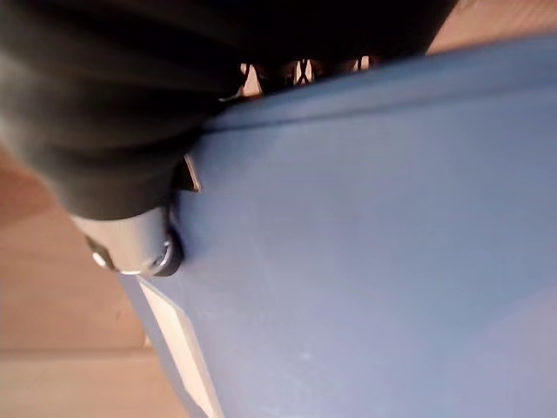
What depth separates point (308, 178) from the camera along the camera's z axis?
0.061 m

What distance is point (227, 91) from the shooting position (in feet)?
0.221

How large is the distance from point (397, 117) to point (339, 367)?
6.7 centimetres

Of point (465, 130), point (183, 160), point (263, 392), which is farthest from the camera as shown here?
point (263, 392)

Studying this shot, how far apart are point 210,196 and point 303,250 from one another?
0.114 feet

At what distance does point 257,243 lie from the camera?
0.080 m

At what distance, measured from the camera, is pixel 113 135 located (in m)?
0.060

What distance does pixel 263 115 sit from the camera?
0.061m

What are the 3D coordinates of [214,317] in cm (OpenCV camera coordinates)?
(-2.2, 4.0, 11.7)

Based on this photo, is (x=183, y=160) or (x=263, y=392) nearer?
(x=183, y=160)

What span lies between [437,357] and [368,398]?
29 millimetres

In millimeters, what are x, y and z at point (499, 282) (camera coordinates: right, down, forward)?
(38, 10, 45)

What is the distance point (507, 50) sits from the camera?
3.5cm

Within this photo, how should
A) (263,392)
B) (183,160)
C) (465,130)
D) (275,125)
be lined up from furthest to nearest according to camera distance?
(263,392), (183,160), (275,125), (465,130)

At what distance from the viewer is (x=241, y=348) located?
112mm

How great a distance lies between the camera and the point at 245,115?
2.54 inches

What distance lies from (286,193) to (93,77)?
0.045 m

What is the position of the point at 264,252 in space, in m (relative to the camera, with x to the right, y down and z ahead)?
(0.000, 0.009, 0.080)

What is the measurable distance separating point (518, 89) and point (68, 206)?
10.0cm

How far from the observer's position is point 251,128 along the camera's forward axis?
2.56 inches

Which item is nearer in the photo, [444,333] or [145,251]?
[444,333]

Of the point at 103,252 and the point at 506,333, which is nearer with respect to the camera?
the point at 506,333

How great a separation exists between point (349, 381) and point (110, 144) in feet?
0.287
